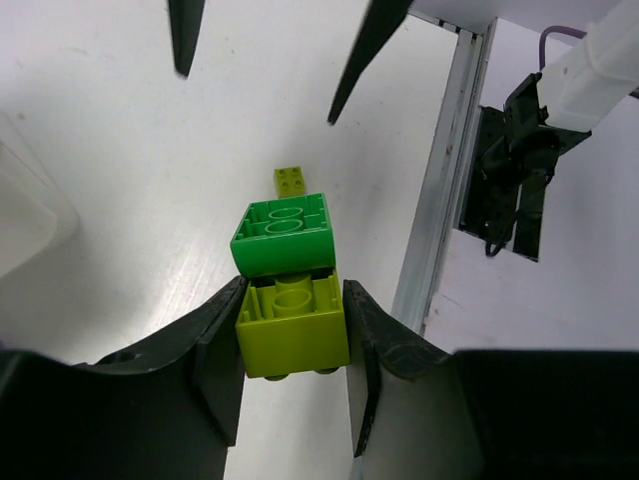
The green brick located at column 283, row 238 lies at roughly 123 millimeters from the camera.
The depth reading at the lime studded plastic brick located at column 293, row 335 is 115 millimeters.
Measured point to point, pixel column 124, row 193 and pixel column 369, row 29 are 360 millimeters apart.
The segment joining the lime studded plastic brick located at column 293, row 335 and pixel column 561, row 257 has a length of 525 millimeters.
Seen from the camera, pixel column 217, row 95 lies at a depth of 503 millimeters.
